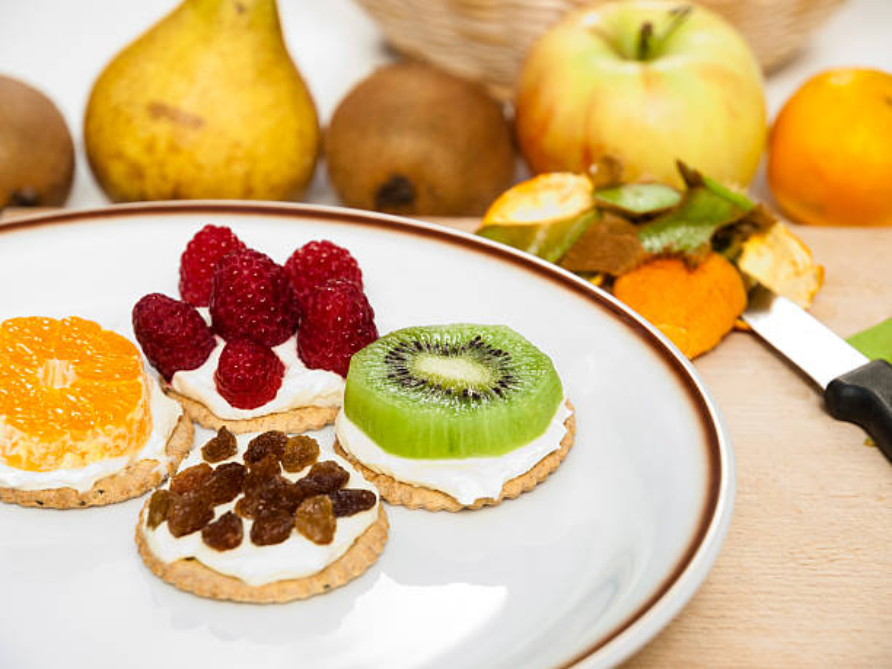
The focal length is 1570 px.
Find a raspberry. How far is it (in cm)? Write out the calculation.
Position in the image: (252, 299)
Edge pixels: (223, 258), (282, 341)
Apparent span = sqrt((282 - 223)^2 + (341 - 258)^2) = 102 px
Actual span ≈ 2.3 cm
Depth = focal length * actual span / apparent span = 1570 * 2.3 / 102 = 35.4 cm
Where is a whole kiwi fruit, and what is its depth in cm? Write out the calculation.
Position in the image: (419, 145)
Edge pixels: (325, 136), (513, 153)
Apparent span = sqrt((513 - 325)^2 + (153 - 136)^2) = 189 px
Actual span ≈ 5.6 cm
Depth = focal length * actual span / apparent span = 1570 * 5.6 / 189 = 46.5 cm
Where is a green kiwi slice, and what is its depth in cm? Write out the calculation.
Position in the image: (452, 391)
Edge pixels: (344, 394), (563, 391)
Apparent span = sqrt((563 - 344)^2 + (394 - 391)^2) = 219 px
Actual span ≈ 4.8 cm
Depth = focal length * actual span / apparent span = 1570 * 4.8 / 219 = 34.4 cm
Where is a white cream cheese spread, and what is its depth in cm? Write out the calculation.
Position in the image: (265, 556)
Edge pixels: (155, 553), (376, 509)
Apparent span = sqrt((376 - 155)^2 + (553 - 509)^2) = 225 px
Actual span ≈ 4.5 cm
Depth = focal length * actual span / apparent span = 1570 * 4.5 / 225 = 31.4 cm
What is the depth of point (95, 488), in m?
0.34
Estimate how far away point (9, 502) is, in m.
0.34
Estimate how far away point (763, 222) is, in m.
0.42
